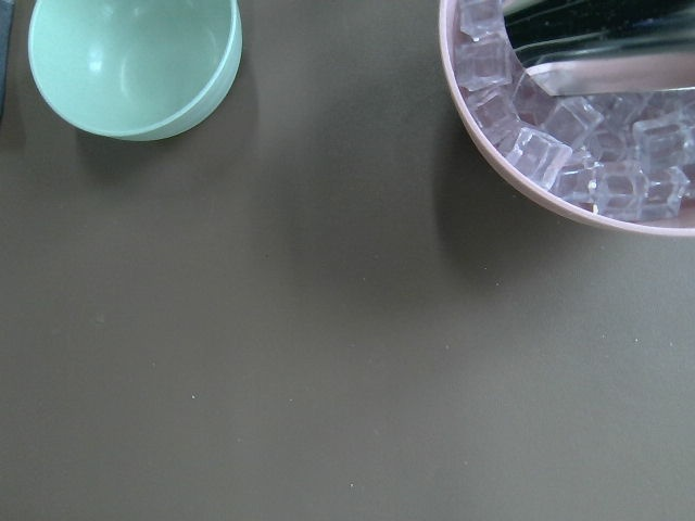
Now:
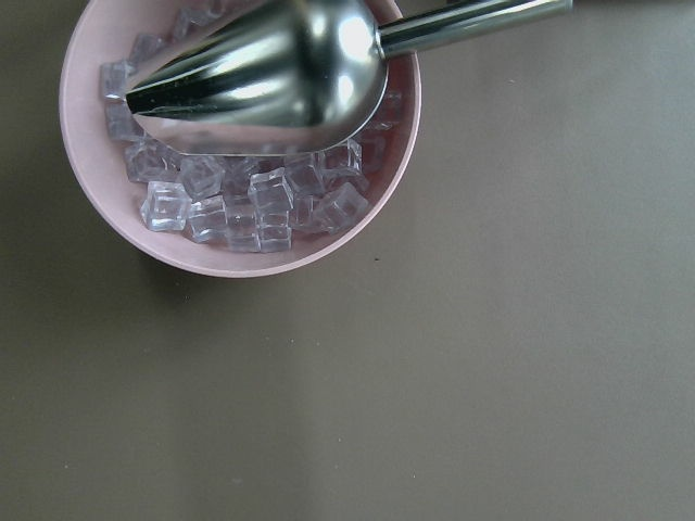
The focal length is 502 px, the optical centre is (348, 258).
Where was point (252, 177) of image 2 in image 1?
[635, 125]
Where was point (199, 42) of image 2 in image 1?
out of view
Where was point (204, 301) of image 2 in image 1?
[520, 289]
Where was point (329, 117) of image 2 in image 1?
out of view
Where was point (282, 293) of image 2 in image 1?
[620, 281]
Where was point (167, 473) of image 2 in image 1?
[479, 501]
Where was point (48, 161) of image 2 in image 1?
[332, 132]
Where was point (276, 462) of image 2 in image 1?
[621, 494]
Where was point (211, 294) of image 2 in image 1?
[528, 282]
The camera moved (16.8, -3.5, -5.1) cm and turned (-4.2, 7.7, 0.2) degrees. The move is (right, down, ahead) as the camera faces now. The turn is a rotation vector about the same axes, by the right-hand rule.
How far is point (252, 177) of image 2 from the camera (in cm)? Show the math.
In image 1: (635, 125)
Lens distortion: small
Without the rotation = (635, 125) rotated by (4.2, -7.7, -0.2) degrees = (556, 94)
Shift in x = 556 - 252 = 304 px
Pixels from centre = 556 - 348 = 208 px
Depth = (focal length × move right - pixels from centre × move ahead) / shift = (502 × 16.8 - 208 × (-5.1)) / 304 = (8433.6 - (-1060.8)) / 304 = 9494.4 / 304 = 31.2 cm
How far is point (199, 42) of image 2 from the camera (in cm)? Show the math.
In image 1: out of view, so can't triangulate
Estimated depth ≈ 27.8 cm
